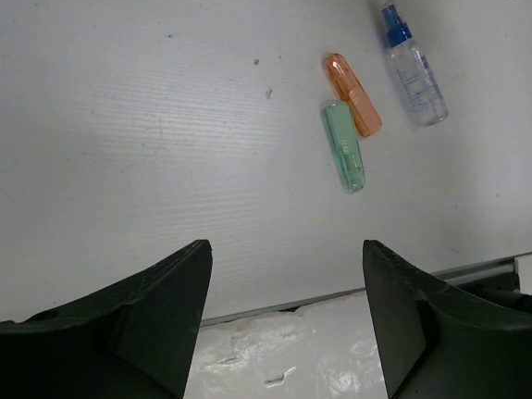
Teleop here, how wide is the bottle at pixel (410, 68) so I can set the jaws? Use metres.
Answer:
0.038 metres
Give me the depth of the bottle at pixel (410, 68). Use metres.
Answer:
0.371 metres
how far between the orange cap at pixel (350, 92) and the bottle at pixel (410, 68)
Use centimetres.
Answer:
8.0 centimetres
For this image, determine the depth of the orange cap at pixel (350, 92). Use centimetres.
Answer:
34.0 centimetres
